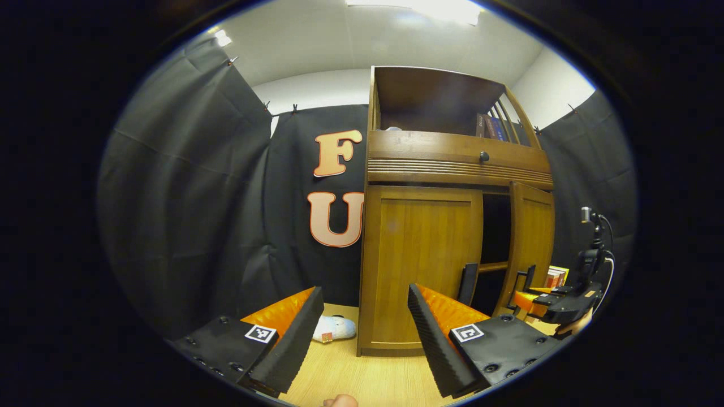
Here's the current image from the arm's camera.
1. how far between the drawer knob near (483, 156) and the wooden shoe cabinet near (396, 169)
about 21.6 centimeters
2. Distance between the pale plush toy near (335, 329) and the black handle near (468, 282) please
about 45.1 centimeters
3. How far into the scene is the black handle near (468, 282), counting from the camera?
about 31.3 centimeters
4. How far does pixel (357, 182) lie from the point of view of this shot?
about 87.7 centimeters
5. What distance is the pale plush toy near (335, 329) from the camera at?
about 46.7 centimeters
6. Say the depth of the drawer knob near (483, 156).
about 33.6 centimeters
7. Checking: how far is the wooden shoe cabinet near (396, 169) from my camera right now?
about 38.2 centimeters
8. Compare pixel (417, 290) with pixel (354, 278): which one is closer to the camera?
pixel (417, 290)
